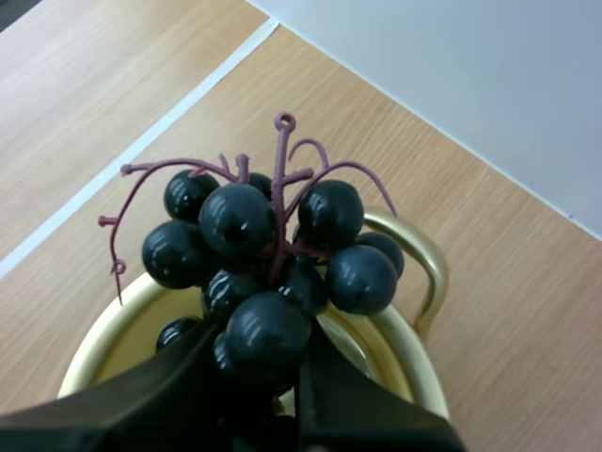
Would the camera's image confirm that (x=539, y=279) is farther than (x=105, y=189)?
No

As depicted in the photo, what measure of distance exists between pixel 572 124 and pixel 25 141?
41.3 centimetres

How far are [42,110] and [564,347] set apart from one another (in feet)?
1.38

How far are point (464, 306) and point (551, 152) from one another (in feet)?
0.38

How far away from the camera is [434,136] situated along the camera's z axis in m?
0.25

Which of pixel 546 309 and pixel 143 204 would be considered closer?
pixel 546 309

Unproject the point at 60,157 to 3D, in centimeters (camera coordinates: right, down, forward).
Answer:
(-19.7, -5.8, 29.3)

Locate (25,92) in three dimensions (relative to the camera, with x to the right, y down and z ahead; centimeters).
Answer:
(-24.8, -12.3, 32.3)

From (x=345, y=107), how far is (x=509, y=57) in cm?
11.8

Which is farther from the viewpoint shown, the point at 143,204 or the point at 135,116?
the point at 135,116

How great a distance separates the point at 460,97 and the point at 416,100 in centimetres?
3.0

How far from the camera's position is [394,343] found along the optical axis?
0.465 feet

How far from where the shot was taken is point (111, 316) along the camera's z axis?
0.16m

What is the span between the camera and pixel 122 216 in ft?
0.86

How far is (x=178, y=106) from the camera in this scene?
0.953 ft

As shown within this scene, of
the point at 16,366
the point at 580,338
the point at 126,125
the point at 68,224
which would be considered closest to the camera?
the point at 580,338

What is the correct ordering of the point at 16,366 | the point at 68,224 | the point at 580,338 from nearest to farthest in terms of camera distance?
1. the point at 580,338
2. the point at 16,366
3. the point at 68,224

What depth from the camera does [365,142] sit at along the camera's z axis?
0.831 ft

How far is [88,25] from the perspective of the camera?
1.110 ft

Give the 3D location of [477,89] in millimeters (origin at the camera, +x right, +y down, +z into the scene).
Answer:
(120, -97, 250)

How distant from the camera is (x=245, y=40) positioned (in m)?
0.30

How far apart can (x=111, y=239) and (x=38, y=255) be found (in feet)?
0.21

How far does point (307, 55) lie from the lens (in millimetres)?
286
